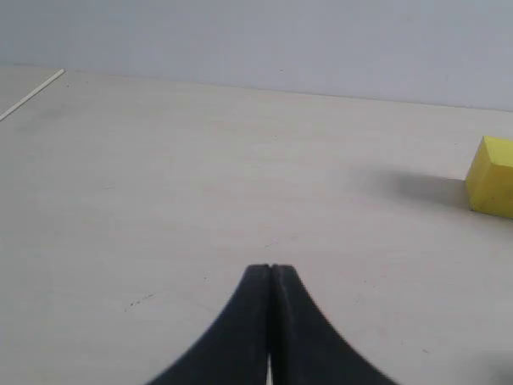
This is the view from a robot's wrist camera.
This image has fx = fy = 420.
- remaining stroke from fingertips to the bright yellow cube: 29.2 cm
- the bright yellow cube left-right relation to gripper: right
